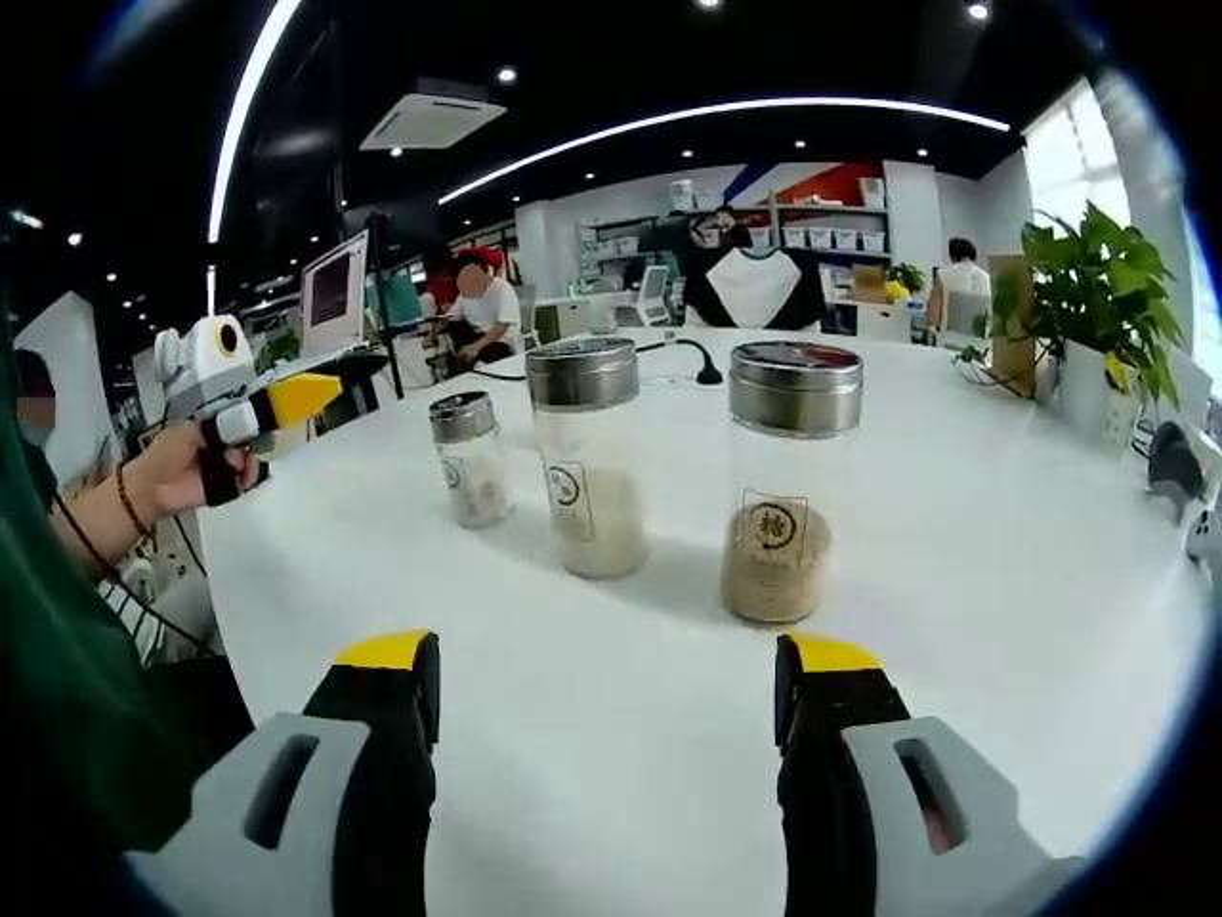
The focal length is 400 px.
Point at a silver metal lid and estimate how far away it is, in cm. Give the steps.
Pixel: (569, 373)
Opposite edges: (527, 381), (636, 370)
Span in the image = sqrt((636 - 527)^2 + (381 - 370)^2) = 110 px
Actual span ≈ 4.9 cm
Depth = focal length * actual span / span in the image = 400 * 4.9 / 110 = 17.8 cm
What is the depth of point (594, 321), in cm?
345.6
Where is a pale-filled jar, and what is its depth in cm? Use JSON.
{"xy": [795, 390], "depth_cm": 12.1}
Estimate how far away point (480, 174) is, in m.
3.796
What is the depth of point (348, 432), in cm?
54.7
